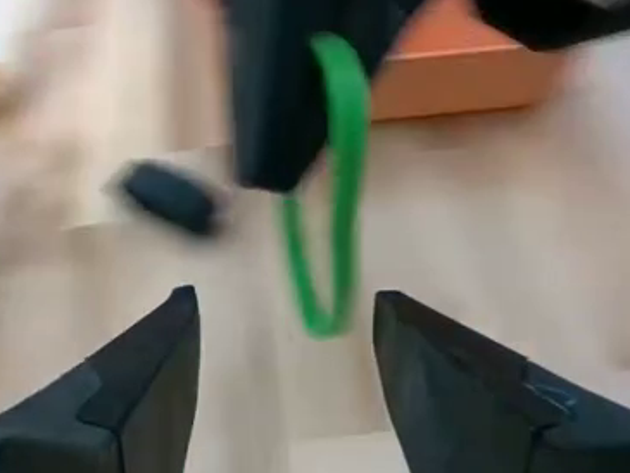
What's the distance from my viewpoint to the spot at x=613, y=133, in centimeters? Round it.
31 cm.
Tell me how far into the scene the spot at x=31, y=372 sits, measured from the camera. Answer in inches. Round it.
Maybe 9 in.
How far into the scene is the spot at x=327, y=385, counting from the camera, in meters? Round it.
It's roughly 0.22 m from the lens.
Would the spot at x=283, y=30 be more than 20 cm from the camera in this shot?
no
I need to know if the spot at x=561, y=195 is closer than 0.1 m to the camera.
no
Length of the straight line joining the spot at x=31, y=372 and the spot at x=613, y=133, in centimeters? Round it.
I get 30 cm.
